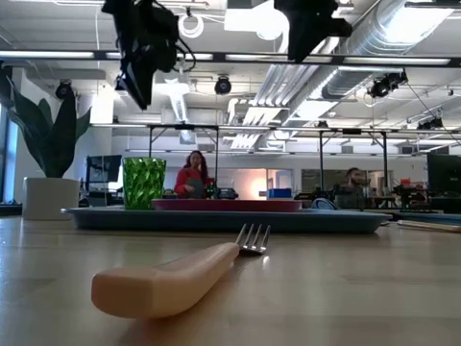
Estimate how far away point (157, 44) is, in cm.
53.4
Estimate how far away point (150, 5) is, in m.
0.634
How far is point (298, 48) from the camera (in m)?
0.520
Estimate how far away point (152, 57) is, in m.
0.578
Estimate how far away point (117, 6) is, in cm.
60.0
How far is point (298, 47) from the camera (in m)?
0.518
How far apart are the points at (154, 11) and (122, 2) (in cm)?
6.4
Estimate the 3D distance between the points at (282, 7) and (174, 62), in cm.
22.9
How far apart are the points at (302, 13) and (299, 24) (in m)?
0.024
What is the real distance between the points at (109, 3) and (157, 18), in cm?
9.2
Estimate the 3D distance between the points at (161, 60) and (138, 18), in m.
0.085
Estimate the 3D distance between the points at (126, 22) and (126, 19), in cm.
0.6
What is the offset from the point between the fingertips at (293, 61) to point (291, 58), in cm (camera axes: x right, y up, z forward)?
-0.6, 0.1, -1.1
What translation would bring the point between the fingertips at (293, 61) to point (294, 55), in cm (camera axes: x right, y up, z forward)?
-0.3, 0.4, -1.5
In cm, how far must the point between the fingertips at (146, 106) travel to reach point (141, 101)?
1.7
